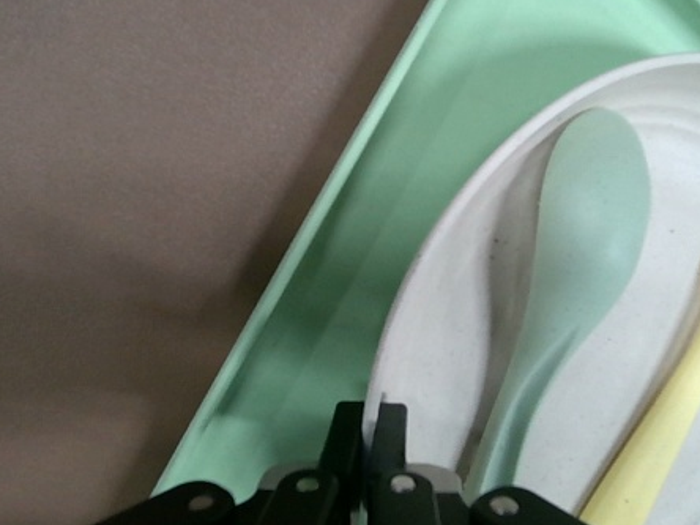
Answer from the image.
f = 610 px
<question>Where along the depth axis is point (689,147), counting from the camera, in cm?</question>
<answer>17.3 centimeters</answer>
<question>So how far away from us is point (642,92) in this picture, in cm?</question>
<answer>15.3 centimeters</answer>
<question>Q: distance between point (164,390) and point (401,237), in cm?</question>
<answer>7.7 centimeters</answer>
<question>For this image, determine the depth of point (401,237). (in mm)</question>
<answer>176 millimeters</answer>
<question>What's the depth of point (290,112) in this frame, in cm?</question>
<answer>15.9 centimeters</answer>
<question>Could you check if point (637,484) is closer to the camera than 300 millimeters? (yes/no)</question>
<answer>yes</answer>
